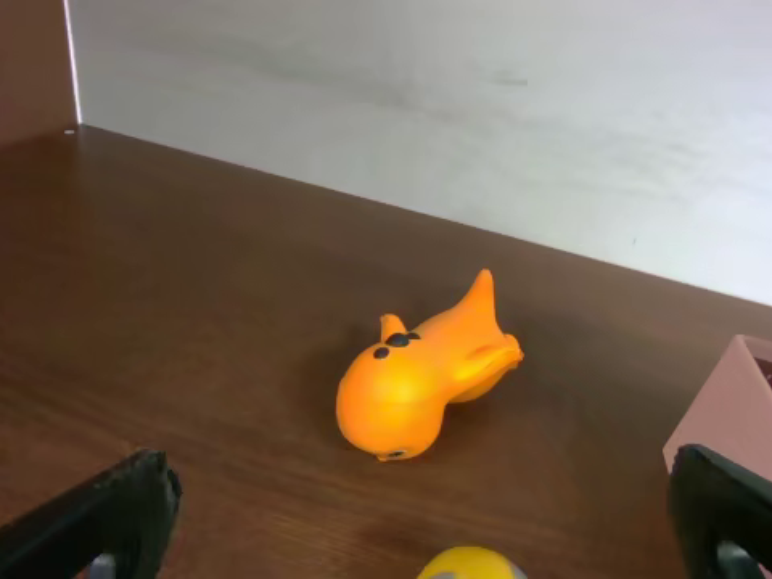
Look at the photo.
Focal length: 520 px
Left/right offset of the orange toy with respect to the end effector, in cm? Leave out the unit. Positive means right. 0.4
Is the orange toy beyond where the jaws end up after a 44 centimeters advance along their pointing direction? no
